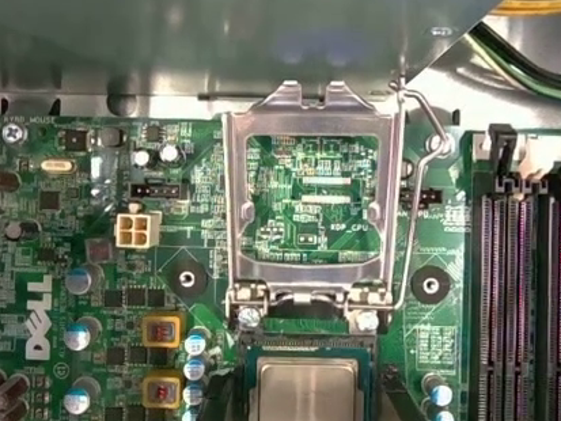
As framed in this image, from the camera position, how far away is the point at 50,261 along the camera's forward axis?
16.8cm

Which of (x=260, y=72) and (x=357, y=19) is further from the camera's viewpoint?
(x=260, y=72)

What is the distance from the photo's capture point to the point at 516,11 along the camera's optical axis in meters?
0.138

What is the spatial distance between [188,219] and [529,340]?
111mm

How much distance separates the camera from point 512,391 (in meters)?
0.165

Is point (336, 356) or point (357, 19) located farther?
point (336, 356)

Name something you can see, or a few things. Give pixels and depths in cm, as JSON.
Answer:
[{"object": "cpu", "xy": [307, 410], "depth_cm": 16.1}, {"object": "green motherboard", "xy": [48, 260], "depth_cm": 16.8}]

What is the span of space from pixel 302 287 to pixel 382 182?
4.0 centimetres

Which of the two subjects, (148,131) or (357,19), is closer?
(357,19)

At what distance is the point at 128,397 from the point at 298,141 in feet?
0.314

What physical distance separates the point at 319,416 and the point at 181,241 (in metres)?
0.067

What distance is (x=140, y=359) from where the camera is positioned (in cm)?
16.8

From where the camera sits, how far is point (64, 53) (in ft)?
0.405

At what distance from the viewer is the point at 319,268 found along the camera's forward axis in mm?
162

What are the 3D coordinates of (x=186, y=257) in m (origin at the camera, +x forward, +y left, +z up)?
(0.169, 0.029, -0.015)

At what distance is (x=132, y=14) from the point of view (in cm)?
9.5

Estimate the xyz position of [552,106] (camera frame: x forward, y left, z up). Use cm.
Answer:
(17.4, -8.9, 3.4)

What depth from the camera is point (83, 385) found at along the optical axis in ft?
0.554
